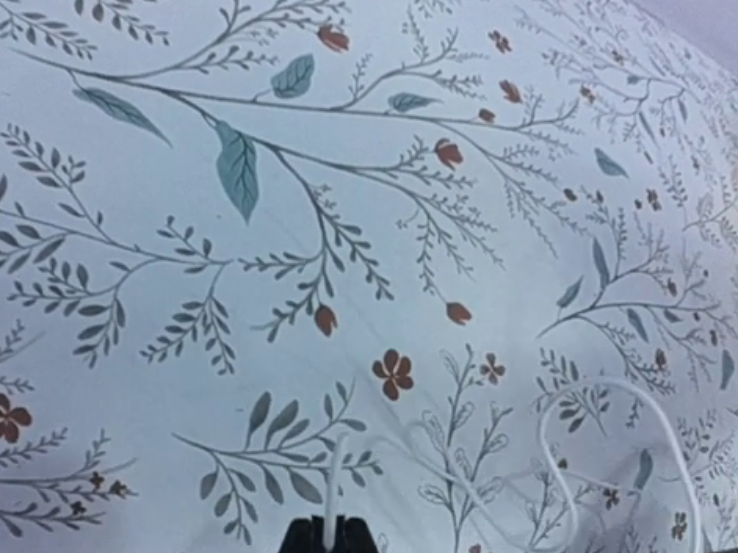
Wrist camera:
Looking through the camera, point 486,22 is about 0.291 m away.
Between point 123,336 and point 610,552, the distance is 0.225 m.
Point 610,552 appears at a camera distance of 0.209 m.
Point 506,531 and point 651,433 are 0.111 m apart.
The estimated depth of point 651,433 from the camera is 0.245 m.
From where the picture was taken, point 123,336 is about 0.147 m away.
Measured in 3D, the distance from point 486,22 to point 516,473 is 0.247 m.
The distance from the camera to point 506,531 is 0.187 m.
